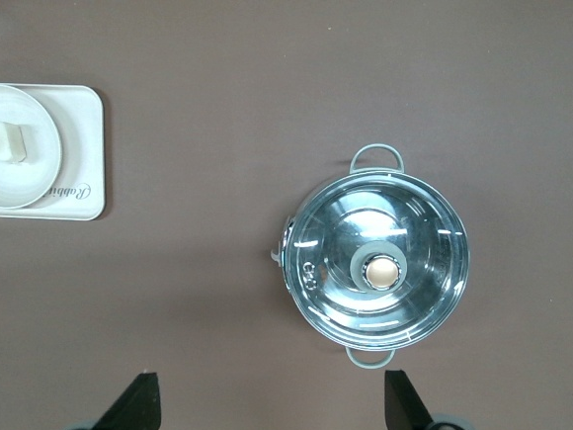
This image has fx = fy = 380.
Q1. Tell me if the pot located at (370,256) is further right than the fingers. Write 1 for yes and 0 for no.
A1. 1

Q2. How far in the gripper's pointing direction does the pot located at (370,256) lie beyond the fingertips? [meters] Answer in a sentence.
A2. Along where the gripper points, the separation between its tips and the pot located at (370,256) is 0.304 m.

